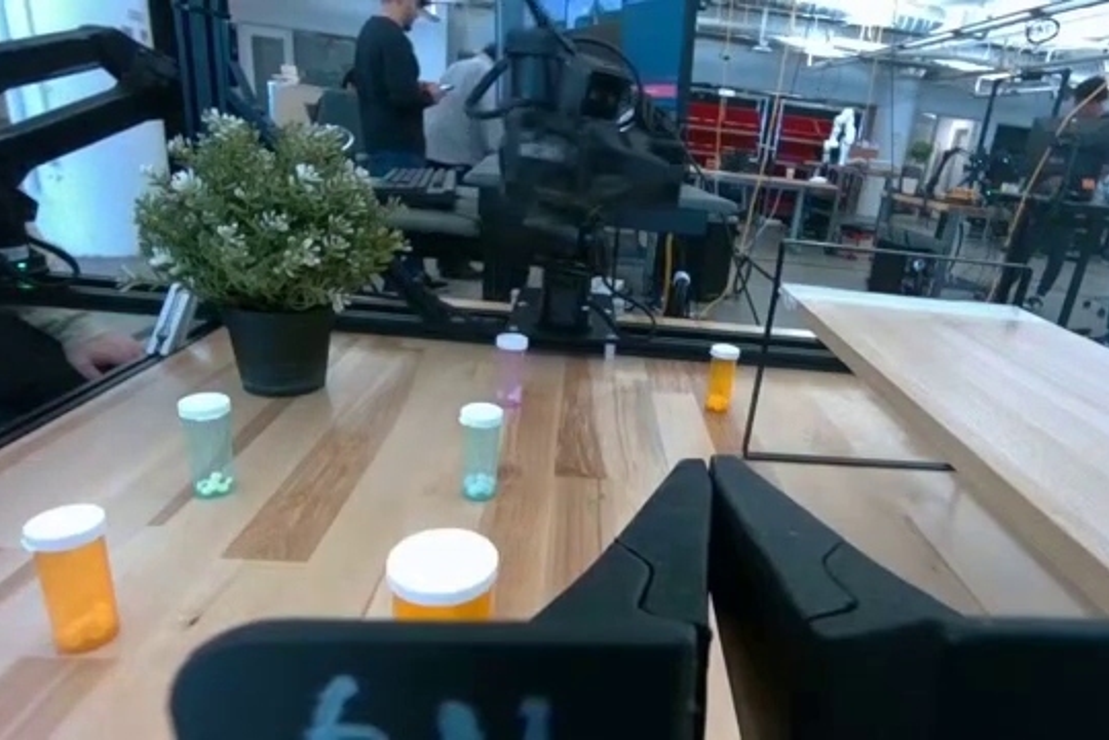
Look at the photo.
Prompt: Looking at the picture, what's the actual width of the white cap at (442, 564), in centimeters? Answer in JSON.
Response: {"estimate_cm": 4.3}

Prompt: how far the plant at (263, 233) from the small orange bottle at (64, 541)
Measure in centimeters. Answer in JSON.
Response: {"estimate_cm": 26.9}

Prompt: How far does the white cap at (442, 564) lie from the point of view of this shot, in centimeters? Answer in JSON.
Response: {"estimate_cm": 27.3}

